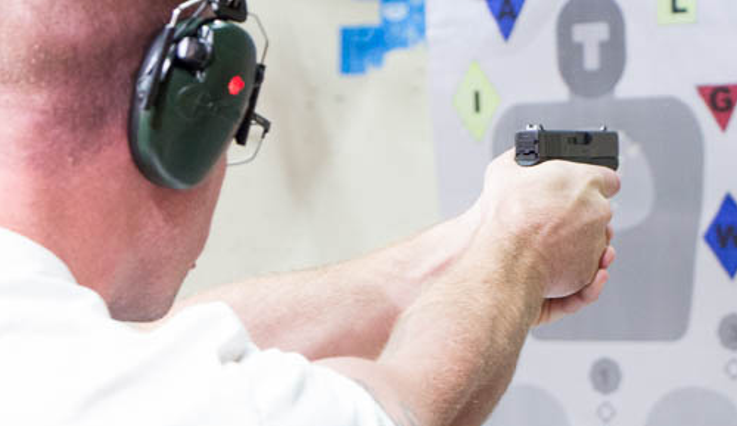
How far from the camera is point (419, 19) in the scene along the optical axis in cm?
210

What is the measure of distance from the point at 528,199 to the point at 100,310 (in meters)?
0.56

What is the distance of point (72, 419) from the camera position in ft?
2.16

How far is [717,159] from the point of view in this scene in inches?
71.2

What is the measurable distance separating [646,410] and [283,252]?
0.86 metres

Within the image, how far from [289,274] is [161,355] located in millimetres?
604

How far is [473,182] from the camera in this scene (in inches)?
75.0

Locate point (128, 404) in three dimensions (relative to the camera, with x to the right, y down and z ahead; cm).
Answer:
(-15, 12, 68)

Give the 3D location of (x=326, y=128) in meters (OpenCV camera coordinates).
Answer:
(-0.09, -0.18, 2.40)

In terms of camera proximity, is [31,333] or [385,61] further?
[385,61]

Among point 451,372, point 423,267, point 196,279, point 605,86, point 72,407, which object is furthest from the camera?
point 196,279

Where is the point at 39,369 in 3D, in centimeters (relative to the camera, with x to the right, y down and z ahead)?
(-20, 10, 67)

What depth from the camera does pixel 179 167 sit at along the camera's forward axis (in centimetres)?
82

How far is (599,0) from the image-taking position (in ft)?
5.94

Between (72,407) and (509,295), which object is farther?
(509,295)

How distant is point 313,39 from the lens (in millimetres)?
2368

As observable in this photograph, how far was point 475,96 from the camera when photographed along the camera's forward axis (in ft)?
6.25

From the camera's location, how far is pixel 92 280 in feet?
2.65

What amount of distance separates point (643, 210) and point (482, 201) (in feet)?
2.22

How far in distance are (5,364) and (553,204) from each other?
2.12 ft

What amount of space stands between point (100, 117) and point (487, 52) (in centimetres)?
120

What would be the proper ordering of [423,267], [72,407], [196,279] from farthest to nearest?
[196,279] > [423,267] > [72,407]

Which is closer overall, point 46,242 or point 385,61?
point 46,242
